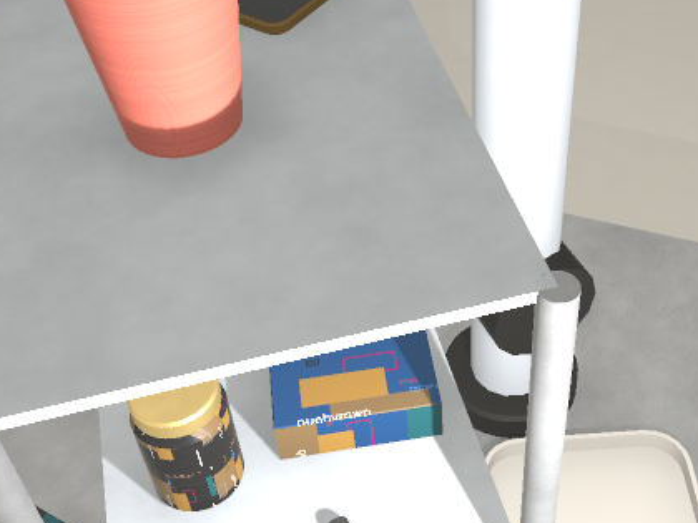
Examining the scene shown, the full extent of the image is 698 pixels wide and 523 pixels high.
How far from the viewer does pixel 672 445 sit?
994 millimetres

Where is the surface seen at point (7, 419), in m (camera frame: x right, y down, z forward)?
(-0.135, 0.062, 0.427)

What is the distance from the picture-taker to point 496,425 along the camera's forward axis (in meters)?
1.026

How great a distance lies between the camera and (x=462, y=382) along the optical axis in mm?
1050

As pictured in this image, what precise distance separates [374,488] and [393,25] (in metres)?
0.305

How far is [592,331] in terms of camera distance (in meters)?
1.127

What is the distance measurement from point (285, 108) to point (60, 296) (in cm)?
15.9

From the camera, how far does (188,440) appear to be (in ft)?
2.101

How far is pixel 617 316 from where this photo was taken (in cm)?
113.9

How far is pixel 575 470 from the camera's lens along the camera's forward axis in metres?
1.003

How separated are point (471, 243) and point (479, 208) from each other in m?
0.024

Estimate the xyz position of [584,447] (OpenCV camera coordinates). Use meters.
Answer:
(0.233, 0.185, 1.015)

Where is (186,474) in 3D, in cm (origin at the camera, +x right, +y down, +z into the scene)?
(-10.0, 13.2, 66.0)

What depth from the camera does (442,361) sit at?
767 millimetres

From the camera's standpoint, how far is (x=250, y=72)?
0.581 metres
